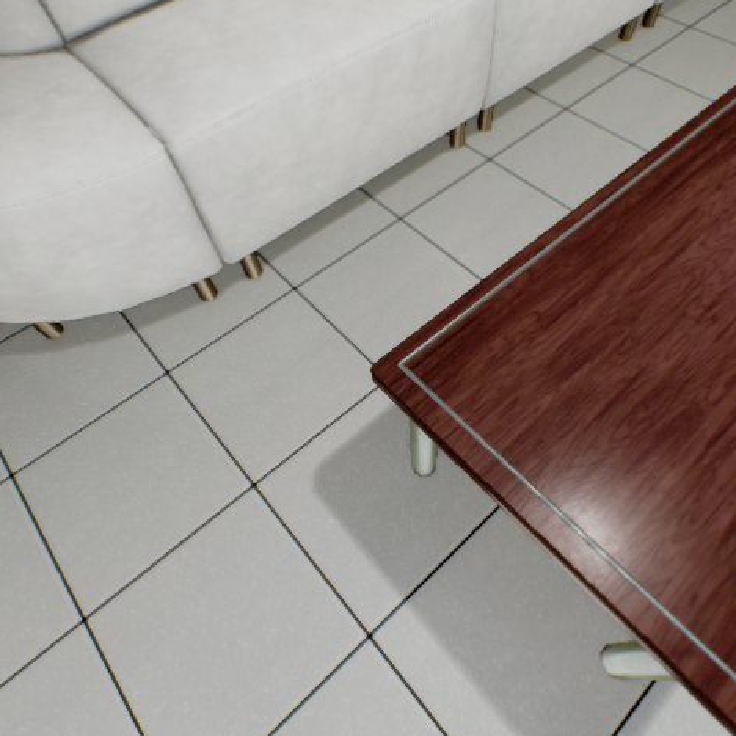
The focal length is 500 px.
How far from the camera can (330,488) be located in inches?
55.2

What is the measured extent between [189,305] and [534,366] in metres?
1.29

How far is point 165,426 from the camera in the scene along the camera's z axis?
1.55 meters

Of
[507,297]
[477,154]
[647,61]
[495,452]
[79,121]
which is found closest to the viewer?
[495,452]

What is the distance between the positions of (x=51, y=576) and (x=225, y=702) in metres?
0.57

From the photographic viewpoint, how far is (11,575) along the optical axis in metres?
1.37

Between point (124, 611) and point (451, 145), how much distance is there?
2.00 meters

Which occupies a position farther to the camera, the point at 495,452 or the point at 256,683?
the point at 256,683

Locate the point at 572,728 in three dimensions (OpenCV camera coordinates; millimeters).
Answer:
(448, 787, 1072)

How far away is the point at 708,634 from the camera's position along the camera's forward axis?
0.69 m

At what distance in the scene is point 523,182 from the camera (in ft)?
6.47

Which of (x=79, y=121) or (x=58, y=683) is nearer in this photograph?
(x=58, y=683)

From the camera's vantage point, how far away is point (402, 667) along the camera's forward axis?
117 centimetres

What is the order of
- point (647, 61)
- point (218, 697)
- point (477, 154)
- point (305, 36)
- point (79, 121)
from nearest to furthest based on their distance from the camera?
point (218, 697)
point (79, 121)
point (305, 36)
point (477, 154)
point (647, 61)

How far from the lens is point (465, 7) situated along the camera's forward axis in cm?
159

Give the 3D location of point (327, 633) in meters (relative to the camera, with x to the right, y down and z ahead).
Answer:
(-0.09, 0.64, 1.22)

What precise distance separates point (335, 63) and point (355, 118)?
172mm

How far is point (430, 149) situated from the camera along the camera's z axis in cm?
212

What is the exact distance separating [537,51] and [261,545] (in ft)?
6.72

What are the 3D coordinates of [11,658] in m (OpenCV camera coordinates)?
(-0.85, 0.70, 1.27)

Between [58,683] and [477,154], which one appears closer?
[58,683]

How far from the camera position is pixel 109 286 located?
149 cm

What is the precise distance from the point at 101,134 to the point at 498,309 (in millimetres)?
1075
